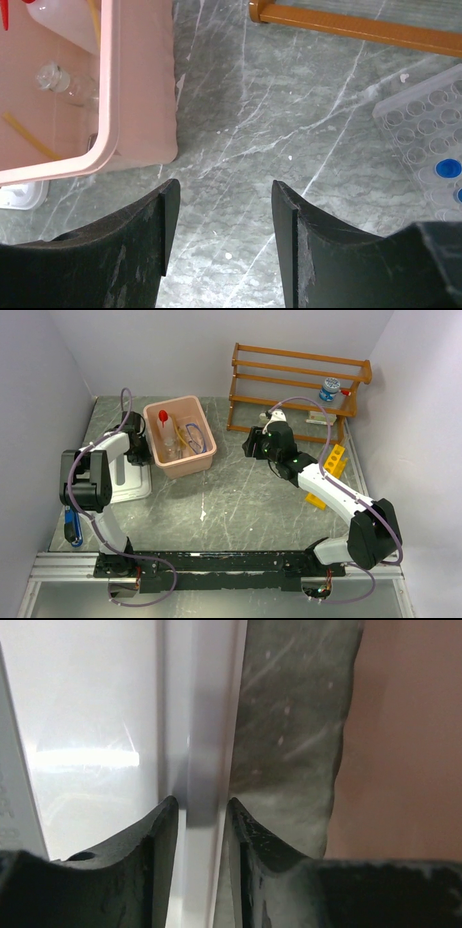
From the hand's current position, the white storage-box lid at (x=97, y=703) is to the left.
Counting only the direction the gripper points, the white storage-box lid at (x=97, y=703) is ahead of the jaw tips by 0.9 inches.
